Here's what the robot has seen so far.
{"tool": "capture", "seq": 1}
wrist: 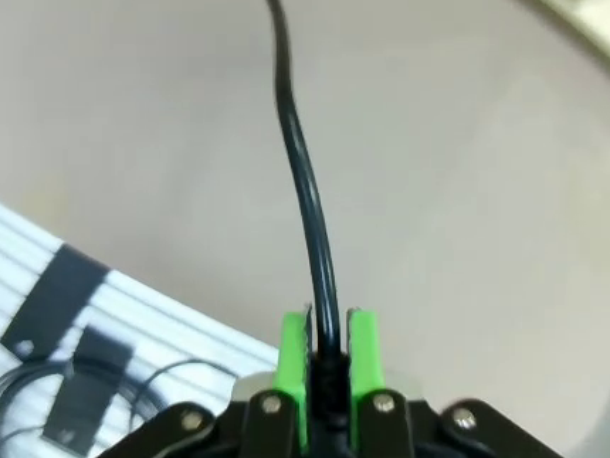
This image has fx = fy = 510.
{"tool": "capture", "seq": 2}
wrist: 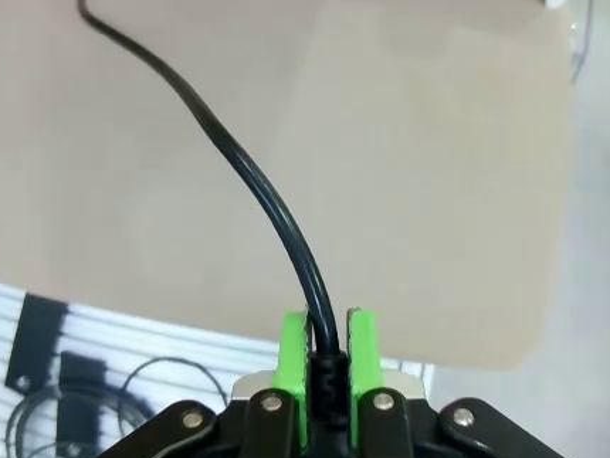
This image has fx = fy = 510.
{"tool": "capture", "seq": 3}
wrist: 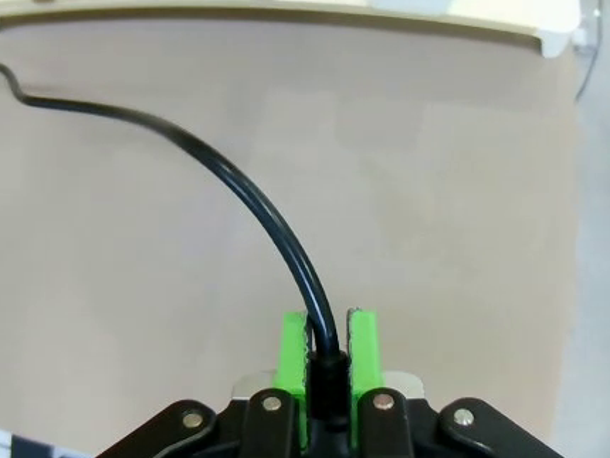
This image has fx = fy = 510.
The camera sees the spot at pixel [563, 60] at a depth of 41.5cm.
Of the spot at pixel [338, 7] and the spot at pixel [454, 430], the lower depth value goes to the spot at pixel [454, 430].
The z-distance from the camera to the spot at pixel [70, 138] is 42.7cm.
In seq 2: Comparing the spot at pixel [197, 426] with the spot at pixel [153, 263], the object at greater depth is the spot at pixel [153, 263].
